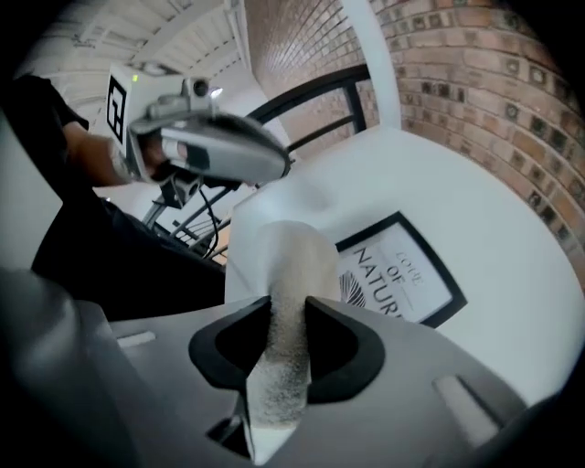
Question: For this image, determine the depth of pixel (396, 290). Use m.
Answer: 0.132 m.

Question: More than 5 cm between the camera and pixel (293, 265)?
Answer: Yes.

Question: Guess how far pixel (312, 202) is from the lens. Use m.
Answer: 0.294 m.

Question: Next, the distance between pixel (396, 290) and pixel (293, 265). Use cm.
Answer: 13.0 cm.

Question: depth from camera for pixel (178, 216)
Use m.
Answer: 2.500 m.

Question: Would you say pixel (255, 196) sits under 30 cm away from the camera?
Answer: No.

